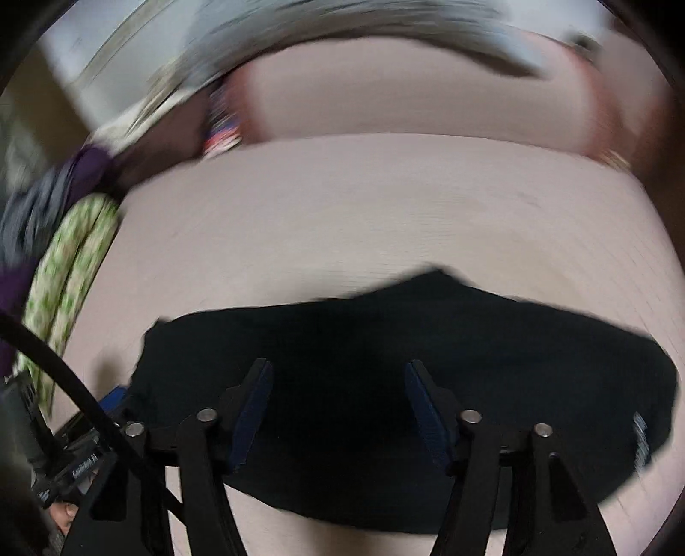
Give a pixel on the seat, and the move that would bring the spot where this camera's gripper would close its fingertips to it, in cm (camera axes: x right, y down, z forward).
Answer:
(342, 205), offset (0.4, -14.3, 17.4)

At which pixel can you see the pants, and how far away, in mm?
[385,342], 201 mm

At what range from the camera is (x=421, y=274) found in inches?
9.04

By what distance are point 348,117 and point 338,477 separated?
505mm

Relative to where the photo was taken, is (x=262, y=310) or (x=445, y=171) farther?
(x=445, y=171)

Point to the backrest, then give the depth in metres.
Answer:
(407, 89), 0.327 metres

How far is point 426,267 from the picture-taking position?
0.241 metres

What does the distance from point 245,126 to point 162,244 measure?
0.980 ft

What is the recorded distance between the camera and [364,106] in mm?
370

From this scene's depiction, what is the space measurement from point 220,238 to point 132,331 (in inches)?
7.06

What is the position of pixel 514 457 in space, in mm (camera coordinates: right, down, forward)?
(56, 52, 58)

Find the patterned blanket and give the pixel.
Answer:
(72, 265)

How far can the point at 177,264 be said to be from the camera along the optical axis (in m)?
0.314

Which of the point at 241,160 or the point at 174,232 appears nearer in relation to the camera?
the point at 174,232

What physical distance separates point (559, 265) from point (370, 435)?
25.4cm

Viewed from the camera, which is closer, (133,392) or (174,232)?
(133,392)

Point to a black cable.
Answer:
[64,377]

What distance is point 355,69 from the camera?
0.320 metres

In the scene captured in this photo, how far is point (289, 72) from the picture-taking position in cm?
34.5

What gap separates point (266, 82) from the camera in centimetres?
36.4

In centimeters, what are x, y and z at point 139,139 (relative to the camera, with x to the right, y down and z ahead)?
(-45.9, -35.8, 39.3)

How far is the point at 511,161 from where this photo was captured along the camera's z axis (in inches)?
11.91
